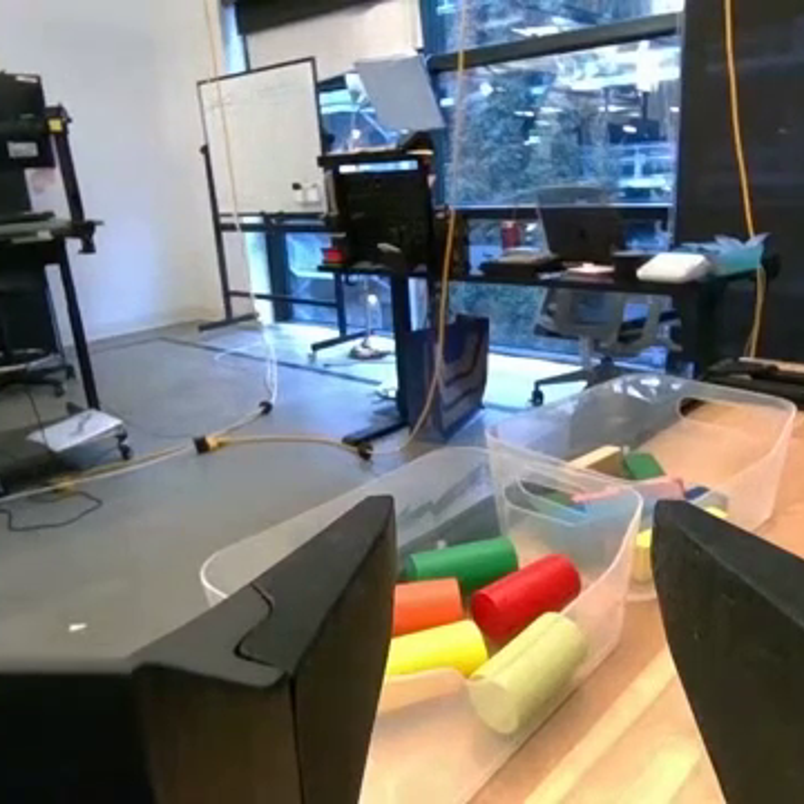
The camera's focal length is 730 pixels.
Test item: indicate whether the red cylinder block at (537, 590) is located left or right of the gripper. I'm going with right.
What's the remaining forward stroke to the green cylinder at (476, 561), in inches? Still 10.2 in.
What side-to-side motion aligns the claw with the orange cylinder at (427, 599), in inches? About 0.7 in left.
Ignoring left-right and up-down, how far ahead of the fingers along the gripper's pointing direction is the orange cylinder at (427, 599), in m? About 0.225 m, forward only.
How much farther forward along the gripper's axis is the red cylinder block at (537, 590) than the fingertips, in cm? About 23.4 cm along the axis.
